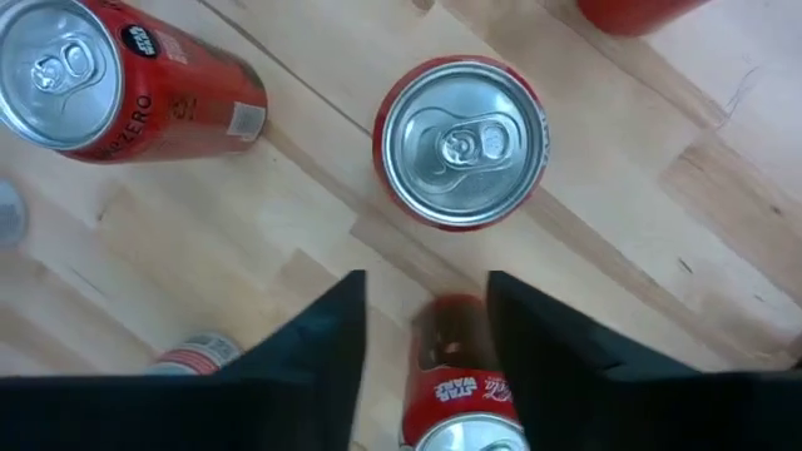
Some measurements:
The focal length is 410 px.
[request] Going by the picture from the wrist, should the gripper shift up or shift down to point at the red cola can at (123, 93)?
[reply] up
[request] How far left or right of the fingertips is the red cola can at (123, 93), in inches? No need to be exact.
[reply] left: 4 inches
[request] How far forward until the jaws are level with the red cola can at (123, 93), in inches? No need to be exact.
[reply] 2 inches
